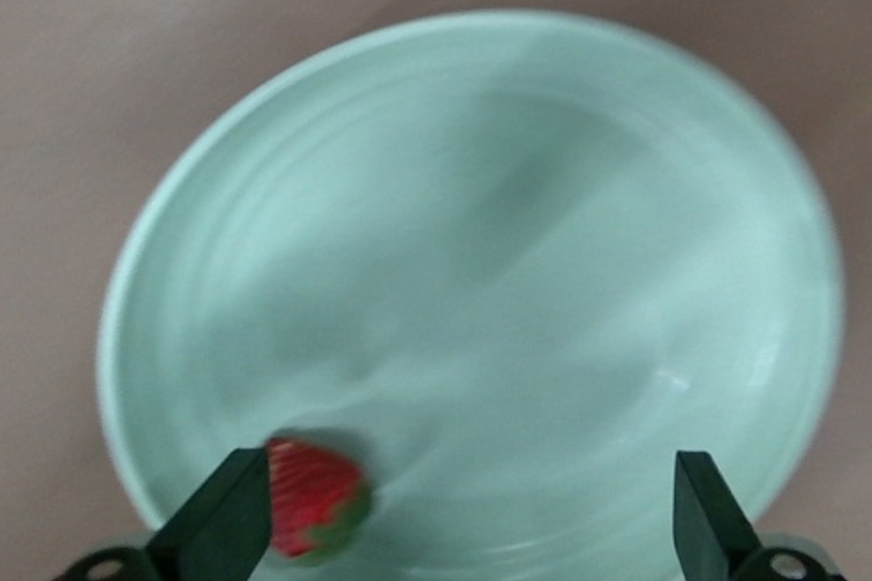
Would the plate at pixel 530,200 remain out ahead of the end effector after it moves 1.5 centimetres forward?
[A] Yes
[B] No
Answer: A
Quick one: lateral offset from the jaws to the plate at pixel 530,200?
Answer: right 14 millimetres
